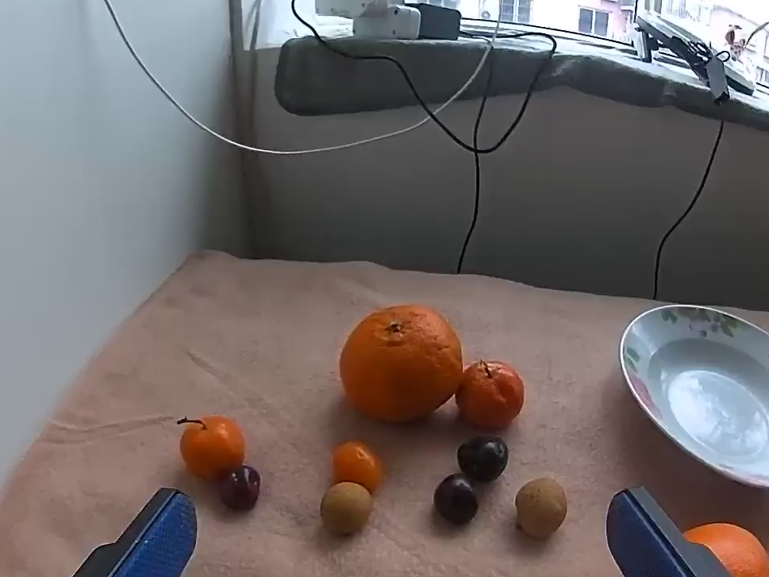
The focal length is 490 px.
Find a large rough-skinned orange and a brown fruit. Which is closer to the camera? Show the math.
Large rough-skinned orange: pixel (401, 364), depth ≈ 26.5 cm
Brown fruit: pixel (347, 504), depth ≈ 22.9 cm
Comparison: 22.9 < 26.5
Answer: brown fruit
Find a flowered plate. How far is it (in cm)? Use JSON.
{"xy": [713, 378], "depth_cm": 31.8}
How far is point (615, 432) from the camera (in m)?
0.286
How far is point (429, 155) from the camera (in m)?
0.490
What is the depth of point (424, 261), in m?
0.563
